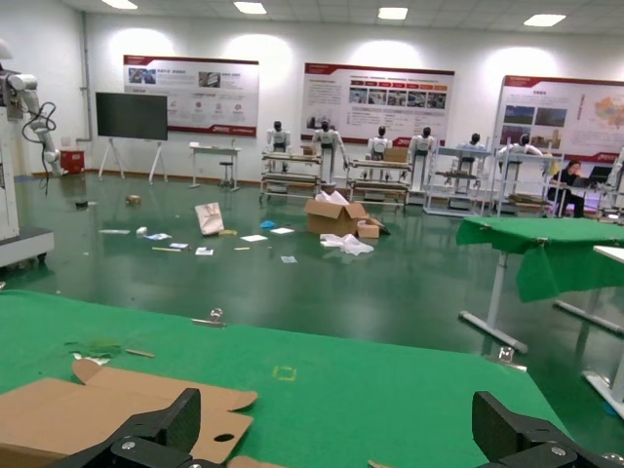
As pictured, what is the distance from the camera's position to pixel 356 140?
697.8 cm

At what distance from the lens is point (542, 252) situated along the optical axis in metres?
1.678

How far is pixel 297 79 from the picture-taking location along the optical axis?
685.8 centimetres

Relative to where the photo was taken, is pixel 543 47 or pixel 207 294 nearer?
pixel 207 294

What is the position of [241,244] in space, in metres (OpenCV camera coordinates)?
(-0.766, 0.081, 4.033)

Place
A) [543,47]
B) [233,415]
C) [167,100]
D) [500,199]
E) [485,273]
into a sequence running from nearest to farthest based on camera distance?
[233,415]
[485,273]
[500,199]
[543,47]
[167,100]

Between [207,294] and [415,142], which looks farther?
[415,142]

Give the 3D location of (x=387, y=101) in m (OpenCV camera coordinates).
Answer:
(1.294, -2.372, 6.713)

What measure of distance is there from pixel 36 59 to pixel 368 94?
5.678 m

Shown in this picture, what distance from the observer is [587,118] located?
6.173 meters

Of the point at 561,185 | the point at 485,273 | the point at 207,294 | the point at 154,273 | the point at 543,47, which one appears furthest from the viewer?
the point at 543,47

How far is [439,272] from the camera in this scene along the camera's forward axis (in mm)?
3580

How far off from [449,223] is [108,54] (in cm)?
674.9

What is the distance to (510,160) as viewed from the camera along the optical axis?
5386 mm

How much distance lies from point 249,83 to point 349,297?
5.375 metres

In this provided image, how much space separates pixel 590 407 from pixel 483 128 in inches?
225.86

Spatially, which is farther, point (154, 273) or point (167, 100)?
point (167, 100)

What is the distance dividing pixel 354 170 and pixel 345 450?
21.087 feet

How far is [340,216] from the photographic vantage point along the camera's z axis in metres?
4.401

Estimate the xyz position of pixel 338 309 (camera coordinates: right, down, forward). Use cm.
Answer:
(17.8, 52.6, 275.8)

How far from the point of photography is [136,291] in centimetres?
279.8

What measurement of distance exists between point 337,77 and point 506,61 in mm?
2801

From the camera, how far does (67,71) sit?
6.918 m
